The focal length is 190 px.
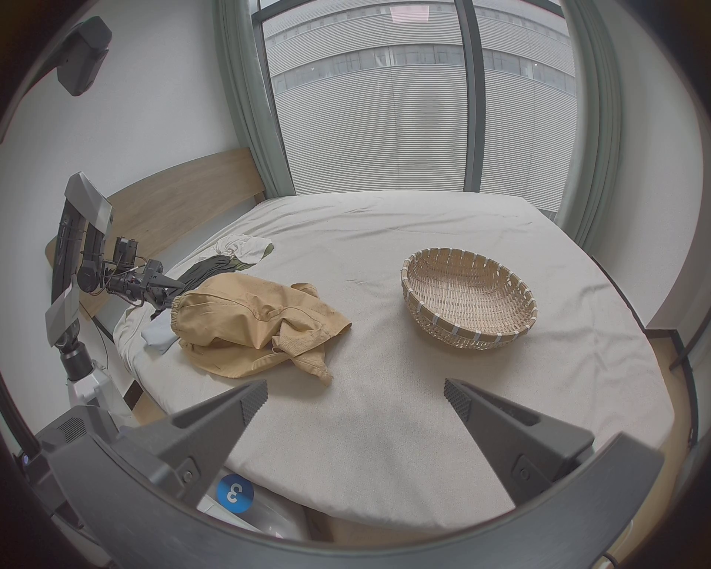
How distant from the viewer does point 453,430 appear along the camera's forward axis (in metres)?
0.216

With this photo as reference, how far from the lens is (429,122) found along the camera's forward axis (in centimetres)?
97.5

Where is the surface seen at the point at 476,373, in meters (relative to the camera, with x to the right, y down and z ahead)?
(0.202, 0.147, 0.271)

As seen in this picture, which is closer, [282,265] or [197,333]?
[197,333]

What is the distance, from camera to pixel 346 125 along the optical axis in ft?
3.617

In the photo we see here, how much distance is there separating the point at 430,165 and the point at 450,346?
4.310ft

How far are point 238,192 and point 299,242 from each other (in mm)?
939

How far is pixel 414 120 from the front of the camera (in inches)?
39.00

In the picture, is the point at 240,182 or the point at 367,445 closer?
the point at 367,445

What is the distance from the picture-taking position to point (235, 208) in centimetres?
126.1

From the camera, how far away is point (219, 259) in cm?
64.2

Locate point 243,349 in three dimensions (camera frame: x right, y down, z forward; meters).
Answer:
(-0.241, 0.137, 0.368)

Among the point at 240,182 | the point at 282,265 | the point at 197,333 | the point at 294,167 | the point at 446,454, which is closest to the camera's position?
the point at 446,454

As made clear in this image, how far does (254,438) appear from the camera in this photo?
0.238m

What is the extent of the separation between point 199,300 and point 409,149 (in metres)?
1.425

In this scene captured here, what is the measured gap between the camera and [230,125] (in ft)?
3.437

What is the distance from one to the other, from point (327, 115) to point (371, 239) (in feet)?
3.774

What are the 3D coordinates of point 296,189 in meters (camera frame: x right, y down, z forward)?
(-0.496, -0.814, 1.481)

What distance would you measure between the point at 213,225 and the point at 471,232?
148.7 centimetres

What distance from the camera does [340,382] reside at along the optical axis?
1.001ft

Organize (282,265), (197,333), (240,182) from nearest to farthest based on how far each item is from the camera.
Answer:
1. (197,333)
2. (282,265)
3. (240,182)

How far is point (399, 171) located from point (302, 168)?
0.759 m

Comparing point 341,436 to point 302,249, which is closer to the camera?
point 341,436
